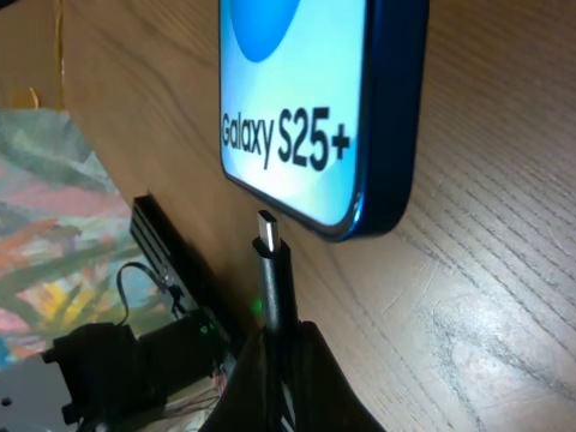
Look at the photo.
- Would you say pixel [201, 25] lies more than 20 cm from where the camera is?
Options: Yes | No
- Yes
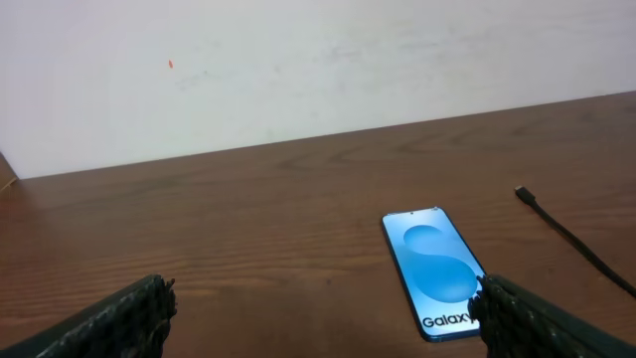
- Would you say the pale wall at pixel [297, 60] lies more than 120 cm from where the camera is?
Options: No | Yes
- No
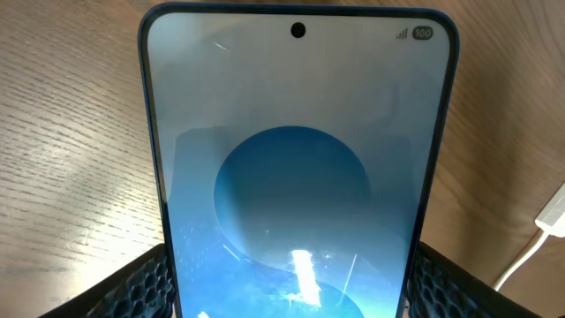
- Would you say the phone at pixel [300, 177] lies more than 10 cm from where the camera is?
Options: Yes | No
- No
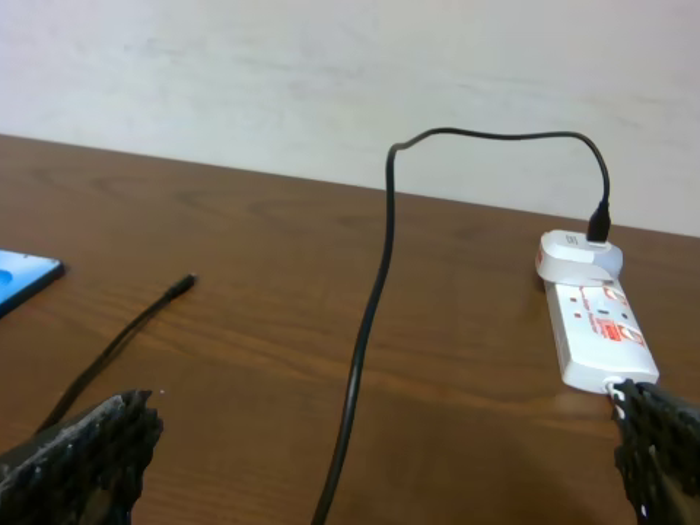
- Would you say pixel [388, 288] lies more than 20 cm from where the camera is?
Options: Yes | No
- Yes
